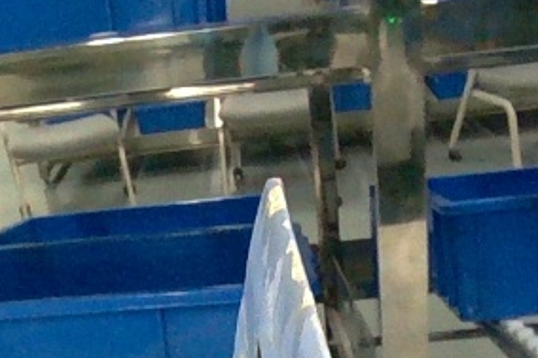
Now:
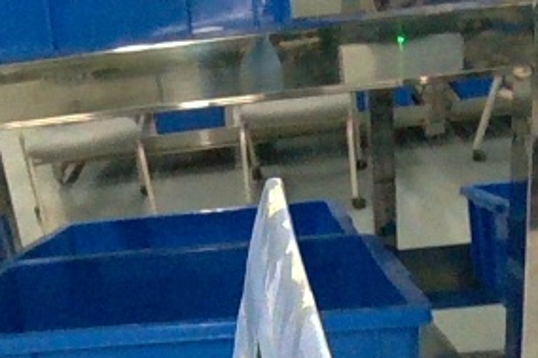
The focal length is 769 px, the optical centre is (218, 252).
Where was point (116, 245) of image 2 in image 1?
[75, 236]
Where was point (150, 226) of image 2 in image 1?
[107, 217]
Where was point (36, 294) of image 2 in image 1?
out of view
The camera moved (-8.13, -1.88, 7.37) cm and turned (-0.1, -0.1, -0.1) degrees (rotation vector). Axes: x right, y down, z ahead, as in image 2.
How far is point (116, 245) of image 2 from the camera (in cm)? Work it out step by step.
Match in image 1: (75, 236)
Lens distortion: small
Corrected for the turn = (75, 236) rotated by (0.1, 0.1, 0.1) degrees = (76, 234)
Parallax in x = 76 - 116 = -40 px
Pixels from centre = 76 - 218 = -142 px
Depth = (focal length * move right - pixels from centre * move ahead) / parallax = (769 * (-8.13) - (-142) * 7.37) / (-40) = (-6251.97 - (-1046.54)) / (-40) = -5205.43 / (-40) = 130.1 cm
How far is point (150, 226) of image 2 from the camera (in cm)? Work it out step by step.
Match in image 1: (107, 217)
Lens distortion: small
Corrected for the turn = (107, 217) rotated by (0.1, 0.1, 0.1) degrees = (108, 215)
Parallax in x = 108 - 150 = -42 px
Pixels from centre = 108 - 218 = -110 px
Depth = (focal length * move right - pixels from centre * move ahead) / parallax = (769 * (-8.13) - (-110) * 7.37) / (-42) = (-6251.97 - (-810.7)) / (-42) = -5441.27 / (-42) = 129.6 cm
